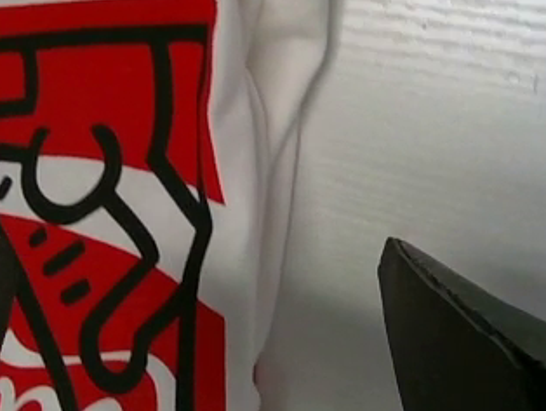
At what distance from the camera does the spot at pixel (23,2) appear in cm? Round it. Answer: 24 centimetres
the depth at the spot at pixel (139,244) in cm? Round it. Answer: 23 centimetres
need distance the spot at pixel (449,195) to the spot at pixel (386,169)
[cm] Round it. Answer: 2 centimetres
distance camera the spot at pixel (386,169)
[cm] Round it. Answer: 23 centimetres
Depth to the spot at pixel (65,121), please. [cm] Round it. Answer: 24 centimetres
Check: the spot at pixel (30,312) nearer than 58 centimetres to camera? Answer: yes
What's the z-distance of the spot at pixel (75,349) from the camera in cm? Round it. Answer: 23 centimetres
What is the distance between the spot at pixel (30,312) and the spot at pixel (139,244), measured point to point in cm? Round it. Answer: 5 centimetres
